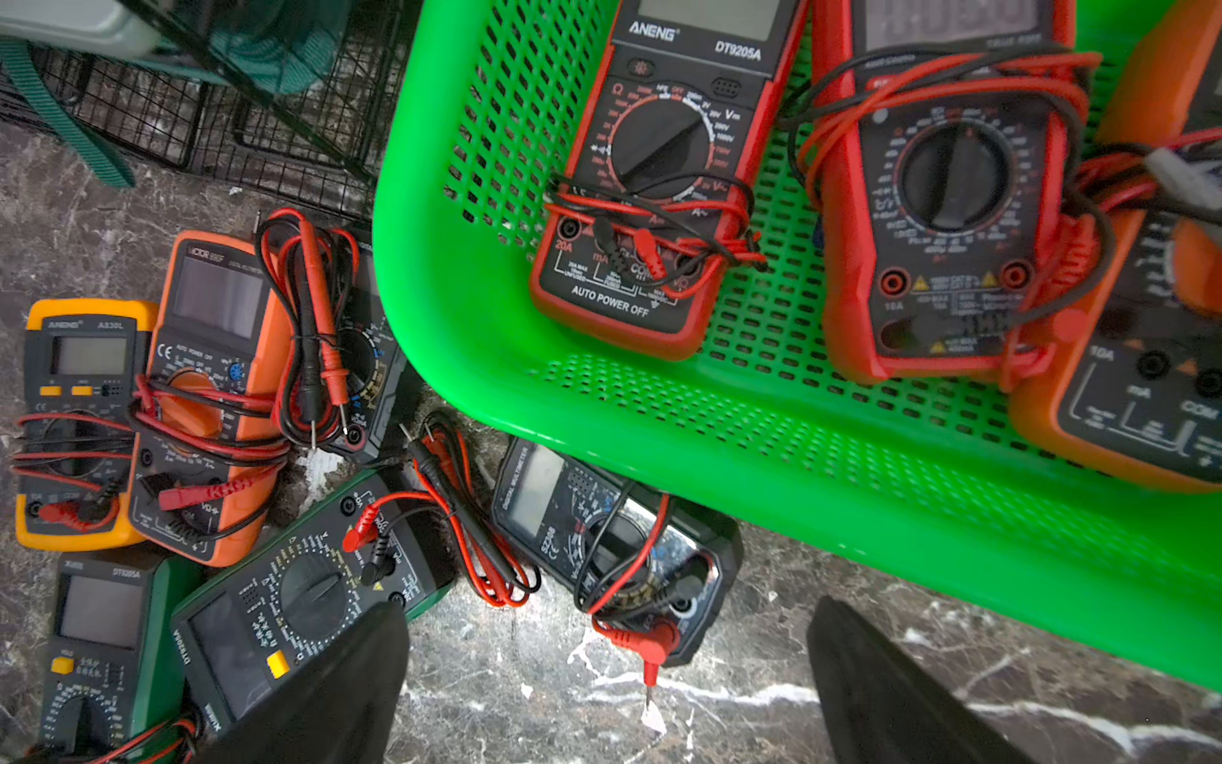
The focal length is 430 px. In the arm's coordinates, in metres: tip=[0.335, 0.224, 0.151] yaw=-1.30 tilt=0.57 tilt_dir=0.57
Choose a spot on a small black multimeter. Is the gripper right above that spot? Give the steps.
Small black multimeter: pixel (554, 502)
Spot straight below the gripper: (645, 532)
Gap right in the picture ~ -0.045 m
Gap up in the picture ~ 0.006 m
Picture right, in the arm's axes = (cos(yaw), sin(yaw)) = (cos(-1.30), sin(-1.30)) = (0.267, -0.964)
Picture up, in the arm's axes = (-sin(yaw), cos(yaw)) = (0.964, 0.267)
Move = gap right * picture right + gap up * picture up = -0.045 * (0.267, -0.964) + 0.006 * (0.964, 0.267) = (-0.006, 0.045) m
New position = tip + move = (0.335, 0.224) + (-0.006, 0.045) = (0.329, 0.269) m
Distance to move = sqrt((-0.006)**2 + 0.045**2) = 0.045 m
Lined up (within 0.02 m)? 0.045 >= 0.02, so no
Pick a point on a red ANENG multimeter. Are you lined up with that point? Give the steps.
Red ANENG multimeter: pixel (681, 109)
Spot straight below the gripper: (645, 532)
Gap right in the picture ~ 0.017 m
Gap up in the picture ~ 0.172 m
Picture right, in the arm's axes = (cos(yaw), sin(yaw)) = (cos(-1.30), sin(-1.30)) = (0.267, -0.964)
Picture up, in the arm's axes = (-sin(yaw), cos(yaw)) = (0.964, 0.267)
Move = gap right * picture right + gap up * picture up = 0.017 * (0.267, -0.964) + 0.172 * (0.964, 0.267) = (0.170, 0.030) m
New position = tip + move = (0.335, 0.224) + (0.170, 0.030) = (0.505, 0.254) m
Distance to move = sqrt(0.170**2 + 0.030**2) = 0.173 m
Lined up (within 0.02 m)? 0.173 >= 0.02, so no
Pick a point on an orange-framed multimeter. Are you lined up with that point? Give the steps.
Orange-framed multimeter: pixel (1101, 428)
Spot straight below the gripper: (645, 532)
Gap right in the picture ~ 0.173 m
Gap up in the picture ~ 0.040 m
Picture right, in the arm's axes = (cos(yaw), sin(yaw)) = (cos(-1.30), sin(-1.30)) = (0.267, -0.964)
Picture up, in the arm's axes = (-sin(yaw), cos(yaw)) = (0.964, 0.267)
Move = gap right * picture right + gap up * picture up = 0.173 * (0.267, -0.964) + 0.040 * (0.964, 0.267) = (0.085, -0.156) m
New position = tip + move = (0.335, 0.224) + (0.085, -0.156) = (0.420, 0.068) m
Distance to move = sqrt(0.085**2 + (-0.156)**2) = 0.178 m
Lined up (within 0.02 m)? 0.178 >= 0.02, so no
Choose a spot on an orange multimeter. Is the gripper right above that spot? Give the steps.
Orange multimeter: pixel (210, 447)
Spot straight below the gripper: (645, 532)
Gap right in the picture ~ -0.228 m
Gap up in the picture ~ 0.029 m
Picture right, in the arm's axes = (cos(yaw), sin(yaw)) = (cos(-1.30), sin(-1.30)) = (0.267, -0.964)
Picture up, in the arm's axes = (-sin(yaw), cos(yaw)) = (0.964, 0.267)
Move = gap right * picture right + gap up * picture up = -0.228 * (0.267, -0.964) + 0.029 * (0.964, 0.267) = (-0.033, 0.228) m
New position = tip + move = (0.335, 0.224) + (-0.033, 0.228) = (0.302, 0.452) m
Distance to move = sqrt((-0.033)**2 + 0.228**2) = 0.230 m
Lined up (within 0.02 m)? 0.230 >= 0.02, so no
